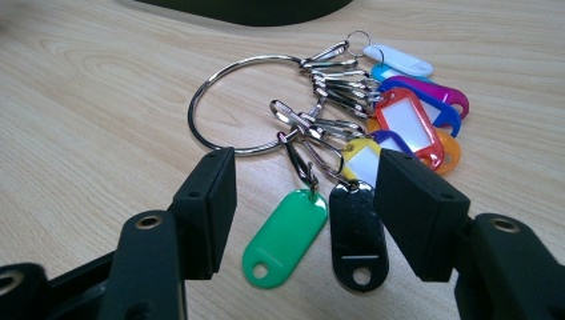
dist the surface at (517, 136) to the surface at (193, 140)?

Roughly 17.1 cm

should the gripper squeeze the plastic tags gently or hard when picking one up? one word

Gently

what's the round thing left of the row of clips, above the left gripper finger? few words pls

a large metal ring

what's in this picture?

A large metal ring with clips and colorful plastic tags lies on a light wood-grain table, between two black gripper fingers.

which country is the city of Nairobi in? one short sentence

Nairobi is in Kenya.

